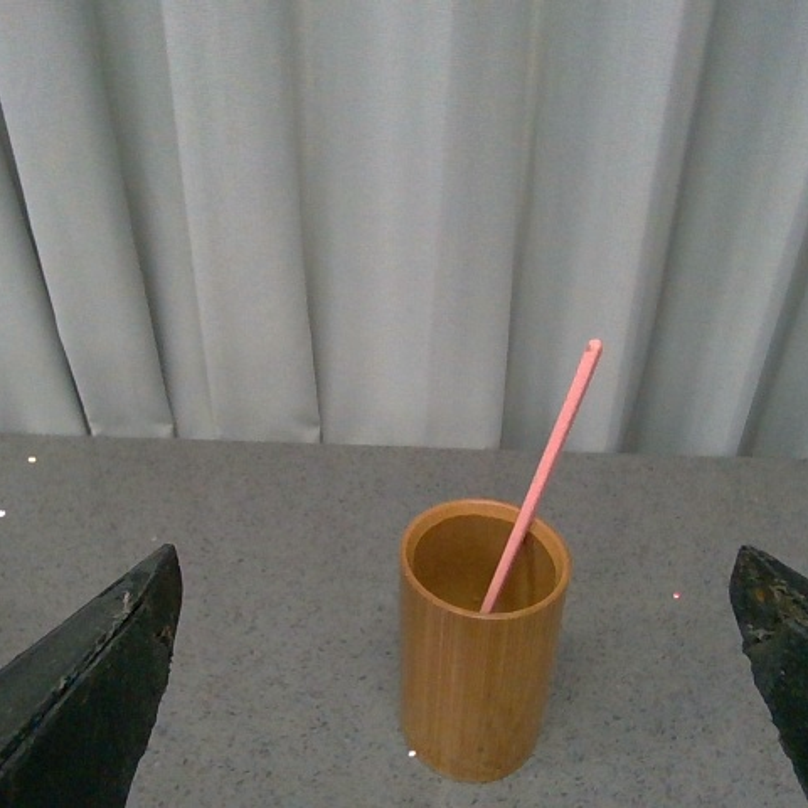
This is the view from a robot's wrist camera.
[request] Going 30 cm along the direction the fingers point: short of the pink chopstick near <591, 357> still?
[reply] nope
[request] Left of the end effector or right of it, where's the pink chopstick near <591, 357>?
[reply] right
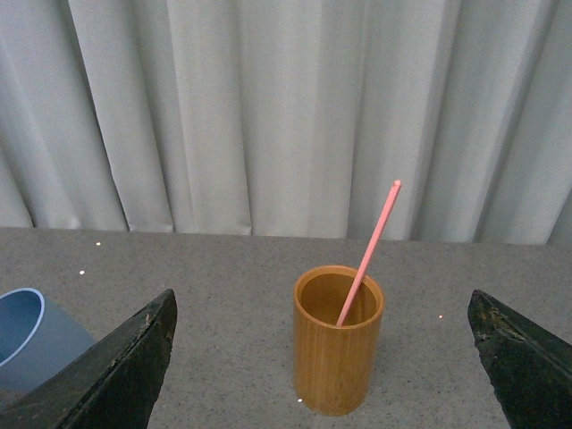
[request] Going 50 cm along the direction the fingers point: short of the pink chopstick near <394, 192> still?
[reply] nope
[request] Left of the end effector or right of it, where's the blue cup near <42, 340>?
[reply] left
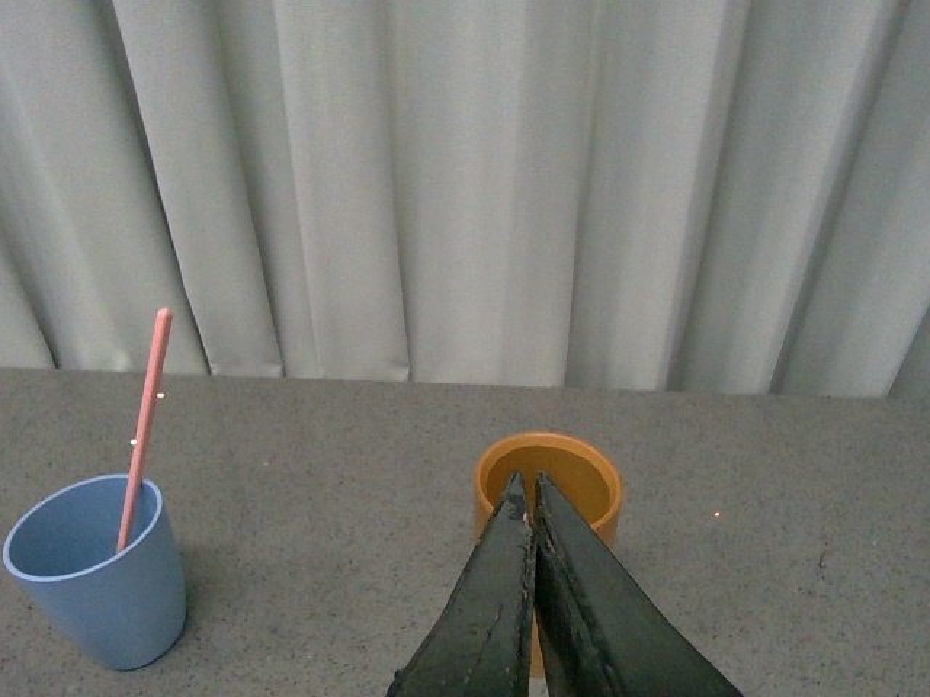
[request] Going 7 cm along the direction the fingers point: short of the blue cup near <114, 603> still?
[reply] yep
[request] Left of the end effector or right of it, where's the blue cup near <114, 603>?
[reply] left
